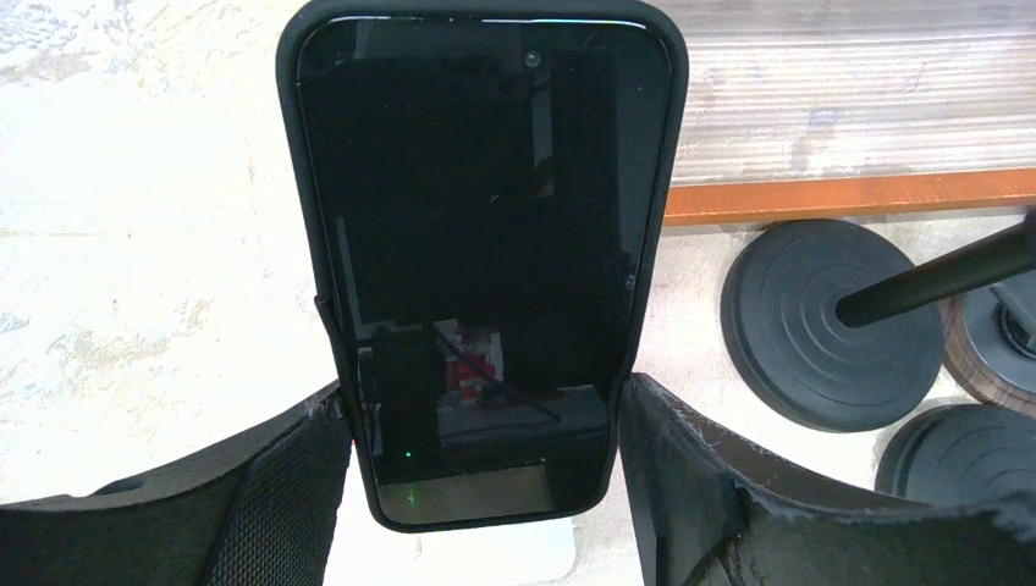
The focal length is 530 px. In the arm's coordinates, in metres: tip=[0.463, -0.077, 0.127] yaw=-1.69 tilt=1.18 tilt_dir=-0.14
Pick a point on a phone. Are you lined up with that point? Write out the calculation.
Phone: pixel (484, 119)
Going straight down, the gripper lands at: (498, 386)
Error right in the image ≈ -0.004 m
Error up in the image ≈ 0.036 m
Image right, in the arm's axes = (cos(yaw), sin(yaw)) = (cos(-1.69), sin(-1.69)) = (-0.119, -0.993)
Image up, in the arm's axes = (-sin(yaw), cos(yaw)) = (0.993, -0.119)
Move = error right × image right + error up × image up = -0.004 × (-0.119, -0.993) + 0.036 × (0.993, -0.119) = (0.036, 0.000) m
Goal = tip + move = (0.463, -0.077) + (0.036, 0.000) = (0.499, -0.077) m
Length of the move = √(0.036² + 0.000²) = 0.036 m
Lined up (within 0.02 m)? 0.036 ≥ 0.02, so no
